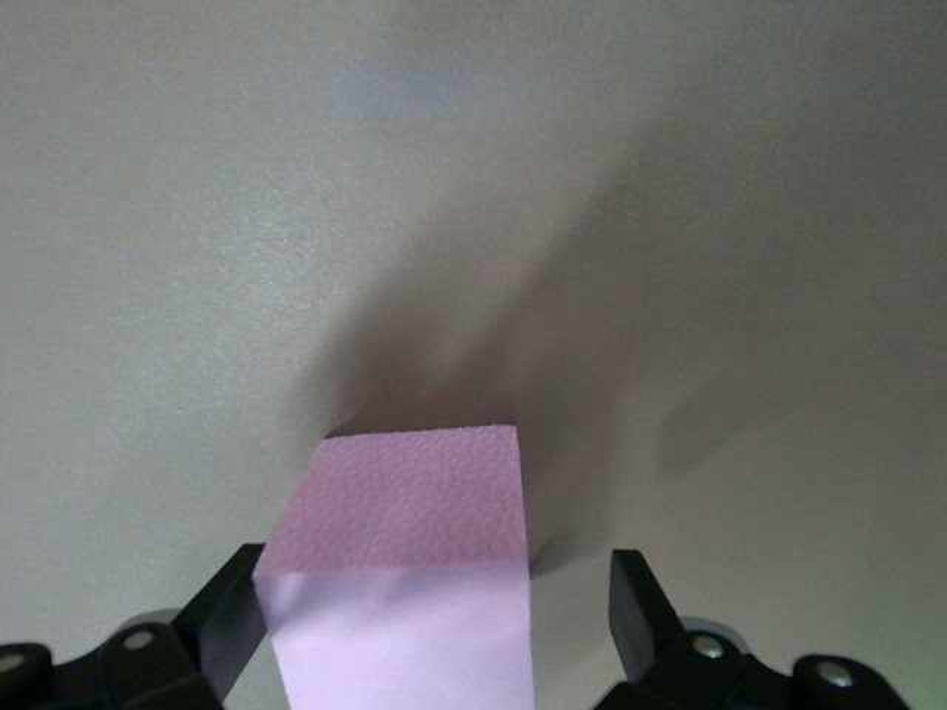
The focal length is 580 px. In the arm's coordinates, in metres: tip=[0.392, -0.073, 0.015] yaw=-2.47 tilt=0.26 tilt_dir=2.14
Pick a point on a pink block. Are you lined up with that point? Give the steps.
Pink block: at (392, 576)
Spot straight below the gripper: (442, 578)
Offset right in the picture ≈ -0.007 m
Offset up in the picture ≈ 0.032 m
Picture right, in the arm's axes = (cos(yaw), sin(yaw)) = (cos(-2.47), sin(-2.47)) = (-0.783, -0.622)
Picture up, in the arm's axes = (-sin(yaw), cos(yaw)) = (0.622, -0.783)
Move = offset right · picture right + offset up · picture up = -0.007 · (-0.783, -0.622) + 0.032 · (0.622, -0.783) = (0.025, -0.021) m
Target = tip + move = (0.392, -0.073) + (0.025, -0.021) = (0.417, -0.094) m
Distance to move = √(0.025² + (-0.021)²) = 0.033 m
Lined up (within 0.02 m)? 0.033 ≥ 0.02, so no
